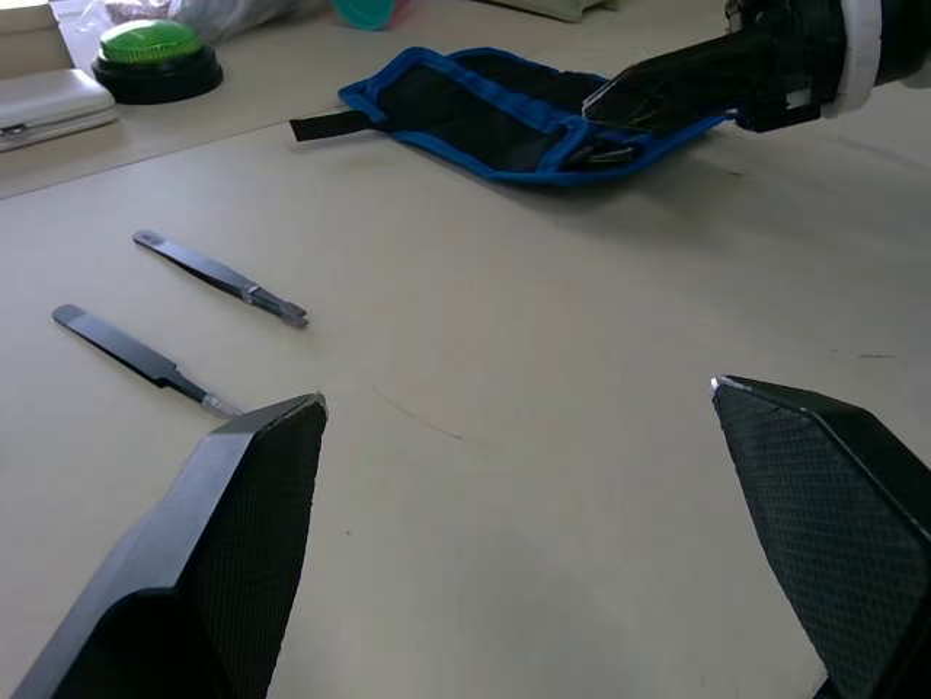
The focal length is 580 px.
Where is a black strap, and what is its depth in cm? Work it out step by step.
Pixel: (346, 123)
Endpoints: (292, 130), (371, 119)
Apparent span = √((371 - 292)² + (130 - 119)²) = 80 px
True span ≈ 4.9 cm
Depth = focal length × true span / apparent span = 580 × 4.9 / 80 = 35.5 cm
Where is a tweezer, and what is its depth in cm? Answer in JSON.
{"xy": [208, 270], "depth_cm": 25.0}
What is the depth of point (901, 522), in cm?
5.9
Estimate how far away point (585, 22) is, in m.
0.533
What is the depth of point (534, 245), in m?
0.274
